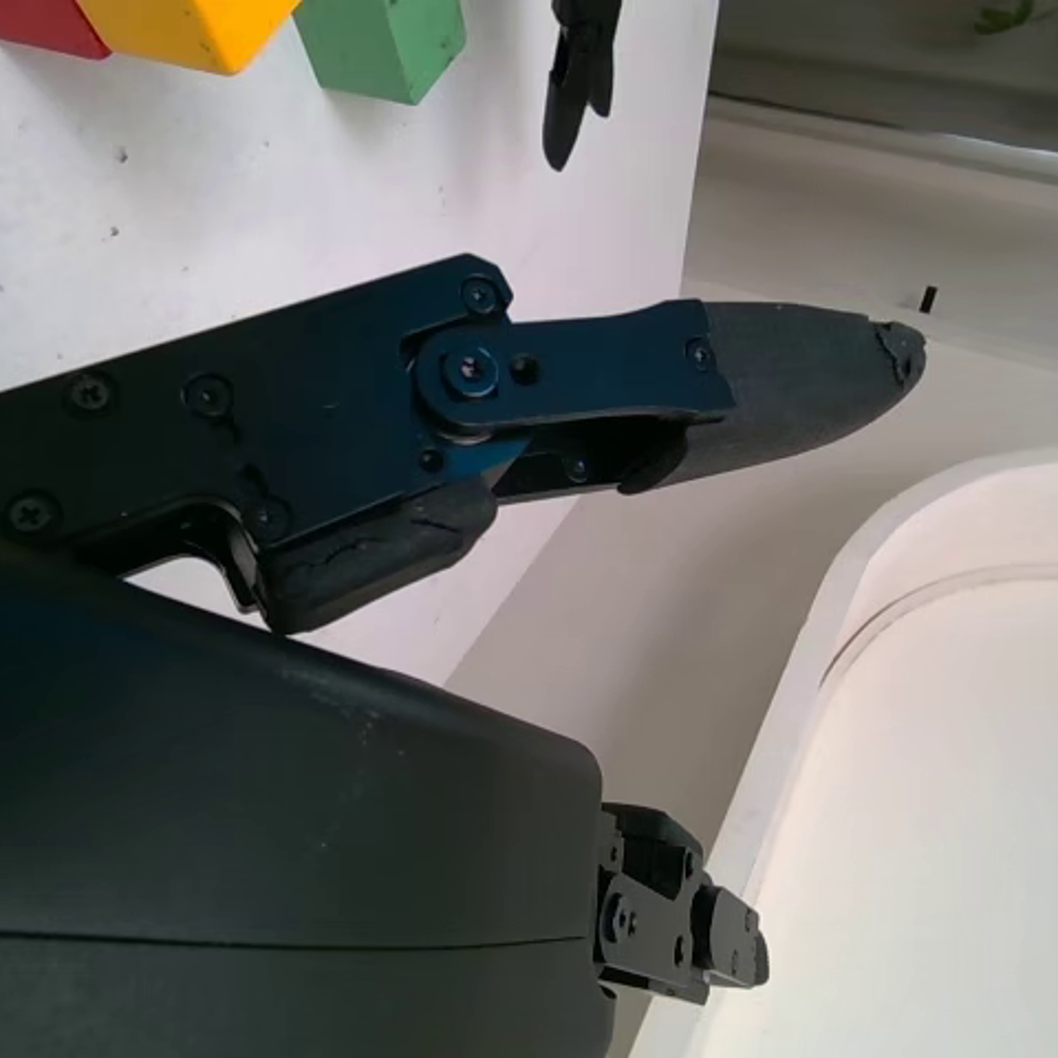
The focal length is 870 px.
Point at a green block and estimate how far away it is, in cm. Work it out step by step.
Position in the image: (386, 49)
Edges: (307, 51), (459, 51)
Size in pixels = 459 − 307 = 152 px
Actual size ≈ 6.2 cm
Depth = focal length × actual size / size in pixels = 870 × 6.2 / 152 = 35.5 cm
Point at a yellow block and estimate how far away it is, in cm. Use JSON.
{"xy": [203, 34], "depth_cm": 20.1}
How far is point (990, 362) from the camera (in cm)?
167.8
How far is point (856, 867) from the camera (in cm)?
94.0
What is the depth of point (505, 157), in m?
0.53
